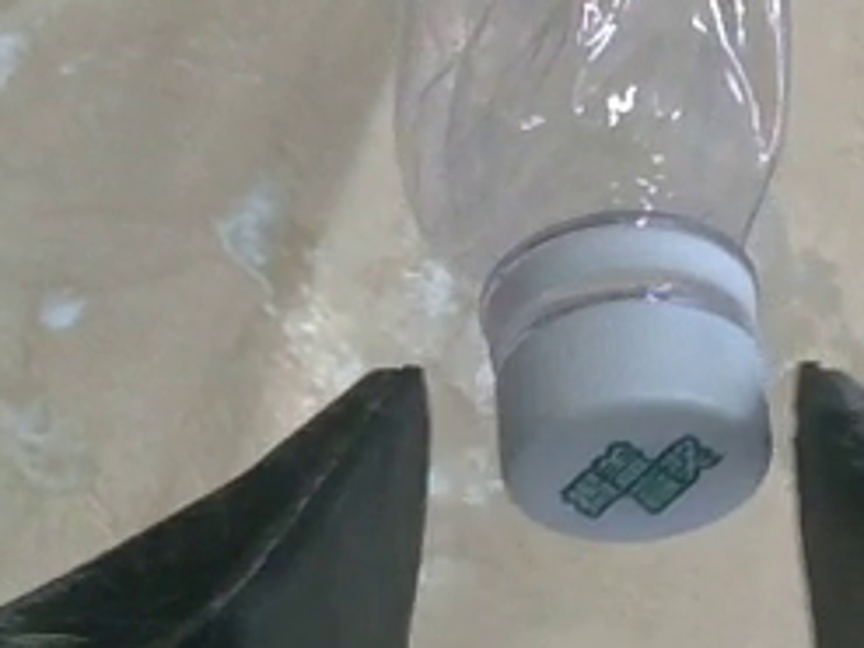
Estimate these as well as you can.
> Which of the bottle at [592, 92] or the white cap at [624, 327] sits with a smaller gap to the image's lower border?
The white cap
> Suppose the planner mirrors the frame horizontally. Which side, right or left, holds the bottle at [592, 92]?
Left
